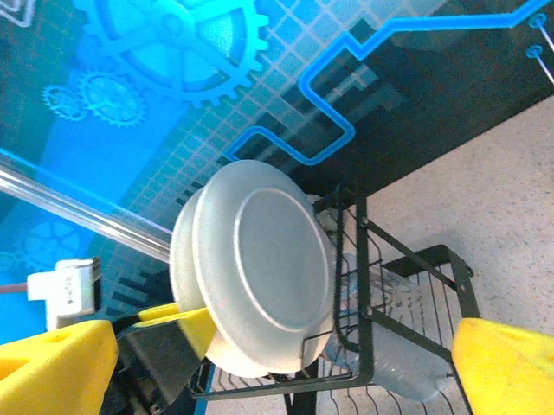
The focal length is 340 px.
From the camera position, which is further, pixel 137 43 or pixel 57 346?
pixel 137 43

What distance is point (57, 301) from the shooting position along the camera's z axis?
0.236m

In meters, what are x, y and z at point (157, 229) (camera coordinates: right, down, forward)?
(-0.341, 0.052, 0.953)

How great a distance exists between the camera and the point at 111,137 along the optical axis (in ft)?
2.286

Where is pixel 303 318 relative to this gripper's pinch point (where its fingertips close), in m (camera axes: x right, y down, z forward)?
(0.021, 0.063, 0.214)

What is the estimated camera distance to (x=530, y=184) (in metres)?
0.467

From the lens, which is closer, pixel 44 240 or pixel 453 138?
pixel 453 138

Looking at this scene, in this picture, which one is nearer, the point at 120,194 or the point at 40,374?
the point at 40,374

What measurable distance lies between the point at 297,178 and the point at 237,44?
0.296 metres

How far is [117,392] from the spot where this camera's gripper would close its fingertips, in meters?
0.186

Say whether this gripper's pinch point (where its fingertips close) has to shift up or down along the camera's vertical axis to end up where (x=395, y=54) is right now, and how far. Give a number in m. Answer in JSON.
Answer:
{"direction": "up", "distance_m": 0.264}

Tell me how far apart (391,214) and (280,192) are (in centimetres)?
37.6

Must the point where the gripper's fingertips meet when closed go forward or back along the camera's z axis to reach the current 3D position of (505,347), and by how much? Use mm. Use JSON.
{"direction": "back", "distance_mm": 21}

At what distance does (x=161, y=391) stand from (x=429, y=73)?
0.531 m

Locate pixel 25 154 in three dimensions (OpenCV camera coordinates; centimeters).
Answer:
(-57.9, -13.0, 76.8)

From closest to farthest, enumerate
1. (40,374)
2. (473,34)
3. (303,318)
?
(40,374), (303,318), (473,34)

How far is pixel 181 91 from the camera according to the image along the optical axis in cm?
59.2

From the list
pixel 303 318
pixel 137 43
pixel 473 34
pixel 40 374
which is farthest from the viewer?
pixel 137 43

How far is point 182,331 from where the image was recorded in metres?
0.244

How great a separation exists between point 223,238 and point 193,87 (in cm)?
40.8

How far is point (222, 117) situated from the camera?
24.57 inches

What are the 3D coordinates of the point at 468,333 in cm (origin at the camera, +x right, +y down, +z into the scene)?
(4.9, 3.1, 8.6)

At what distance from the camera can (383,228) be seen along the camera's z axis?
649 mm

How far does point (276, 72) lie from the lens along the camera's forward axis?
0.541 metres

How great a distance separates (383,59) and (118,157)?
0.574 m

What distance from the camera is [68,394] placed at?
0.244ft

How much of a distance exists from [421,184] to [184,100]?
45.8 cm
